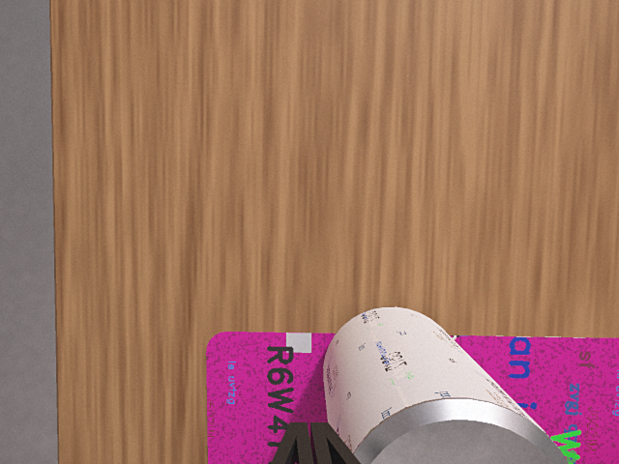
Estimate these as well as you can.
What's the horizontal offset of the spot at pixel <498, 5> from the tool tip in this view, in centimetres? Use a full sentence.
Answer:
To be in line with the spot at pixel <498, 5>, the fingertips should slide 9.8cm right.
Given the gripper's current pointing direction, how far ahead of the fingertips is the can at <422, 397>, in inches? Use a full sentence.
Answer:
The remaining forward travel before the fingers are even with the can at <422, 397> is 0.4in.
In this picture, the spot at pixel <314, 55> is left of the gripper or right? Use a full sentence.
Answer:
In the photo, the spot at pixel <314, 55> is found to the right of the gripper.
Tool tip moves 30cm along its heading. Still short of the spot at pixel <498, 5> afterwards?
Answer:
No.
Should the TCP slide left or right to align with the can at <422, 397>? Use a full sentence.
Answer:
To grasp the can at <422, 397>, the jaws have to slide right.
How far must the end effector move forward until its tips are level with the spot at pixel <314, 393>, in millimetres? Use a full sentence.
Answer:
The gripper's remaining advance to be level with the spot at pixel <314, 393> is 118mm.
